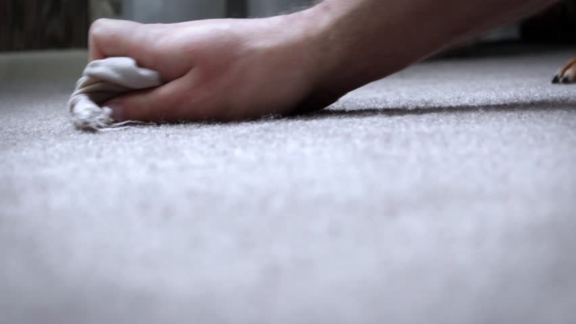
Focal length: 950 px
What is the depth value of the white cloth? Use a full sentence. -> Seen from the camera, the white cloth lies at a depth of 50.8 cm.
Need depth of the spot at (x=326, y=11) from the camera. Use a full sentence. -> Along the camera's viewing axis, the spot at (x=326, y=11) is 49.9 cm out.
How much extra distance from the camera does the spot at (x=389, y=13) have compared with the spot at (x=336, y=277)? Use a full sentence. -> With the spot at (x=336, y=277) set to zero depth, the spot at (x=389, y=13) sits at 18.4 cm.
